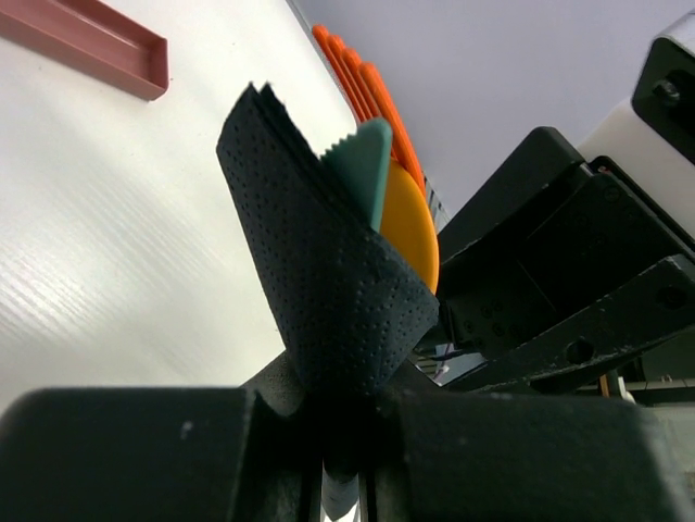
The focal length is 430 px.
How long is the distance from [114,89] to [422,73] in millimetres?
465

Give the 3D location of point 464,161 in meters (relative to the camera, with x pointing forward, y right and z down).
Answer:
(0.716, 0.194, -0.171)

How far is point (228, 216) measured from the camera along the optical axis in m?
0.357

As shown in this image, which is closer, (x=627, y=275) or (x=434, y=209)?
(x=627, y=275)

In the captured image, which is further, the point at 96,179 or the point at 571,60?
the point at 571,60

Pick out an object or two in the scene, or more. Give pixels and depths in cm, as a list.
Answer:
- brown tray [92,45]: 28.6 cm
- folded napkin [327,273]: 6.6 cm
- utensils [404,212]: 8.0 cm

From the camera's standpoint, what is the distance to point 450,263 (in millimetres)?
178

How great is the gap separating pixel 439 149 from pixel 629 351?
24.37 inches

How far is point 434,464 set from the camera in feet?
0.102

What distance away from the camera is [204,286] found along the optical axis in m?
0.321

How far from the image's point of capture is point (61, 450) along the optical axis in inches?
1.24

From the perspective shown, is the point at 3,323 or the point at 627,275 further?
the point at 3,323

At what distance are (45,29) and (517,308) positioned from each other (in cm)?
31.6

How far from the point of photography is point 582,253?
0.166 metres

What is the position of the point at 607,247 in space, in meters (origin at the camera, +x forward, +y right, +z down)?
(0.158, 0.097, -0.006)

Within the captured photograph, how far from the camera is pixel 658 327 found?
0.436ft

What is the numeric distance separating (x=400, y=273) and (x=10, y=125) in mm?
272

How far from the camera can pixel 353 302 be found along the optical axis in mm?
67
